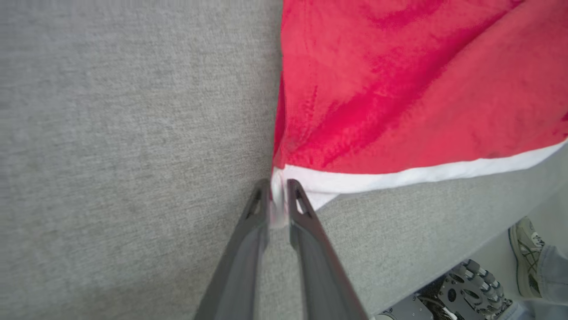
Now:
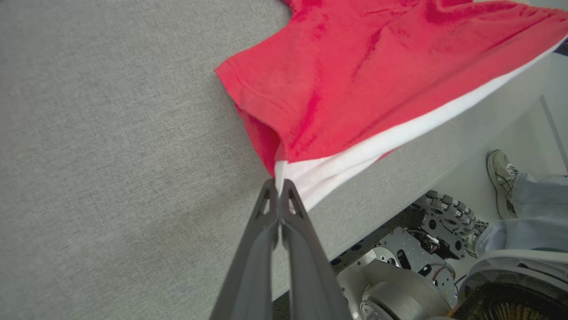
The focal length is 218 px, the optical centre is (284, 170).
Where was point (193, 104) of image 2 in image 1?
[124, 43]
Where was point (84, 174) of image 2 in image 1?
out of view
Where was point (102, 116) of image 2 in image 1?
out of view
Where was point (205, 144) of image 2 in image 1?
[126, 112]
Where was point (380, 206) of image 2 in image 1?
[407, 270]
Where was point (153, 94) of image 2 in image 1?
[59, 13]
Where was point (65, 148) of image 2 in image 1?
out of view
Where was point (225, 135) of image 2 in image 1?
[167, 105]
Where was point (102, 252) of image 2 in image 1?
out of view
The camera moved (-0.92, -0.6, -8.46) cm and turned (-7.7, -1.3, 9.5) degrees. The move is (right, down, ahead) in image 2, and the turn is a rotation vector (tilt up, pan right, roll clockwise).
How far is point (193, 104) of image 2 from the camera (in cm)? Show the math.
In image 1: (124, 43)
Lens distortion: too large to triangulate
Depth by eye ≈ 17.9 cm
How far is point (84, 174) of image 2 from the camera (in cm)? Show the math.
In image 1: out of view, so can't triangulate
Depth by eye ≈ 15.4 cm
